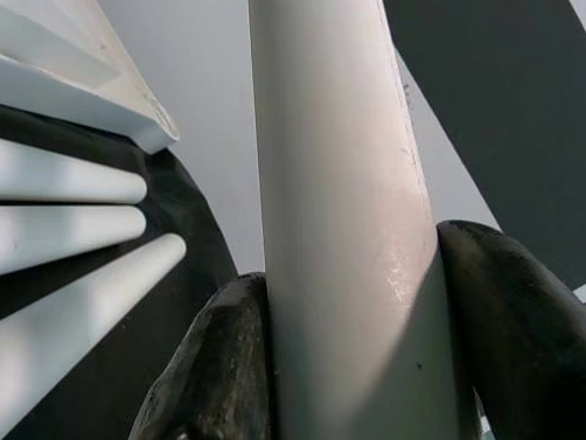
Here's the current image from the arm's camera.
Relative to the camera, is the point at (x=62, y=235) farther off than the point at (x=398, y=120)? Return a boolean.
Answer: True
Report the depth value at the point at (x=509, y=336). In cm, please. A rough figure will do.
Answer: 6
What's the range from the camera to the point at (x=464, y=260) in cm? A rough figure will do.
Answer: 8
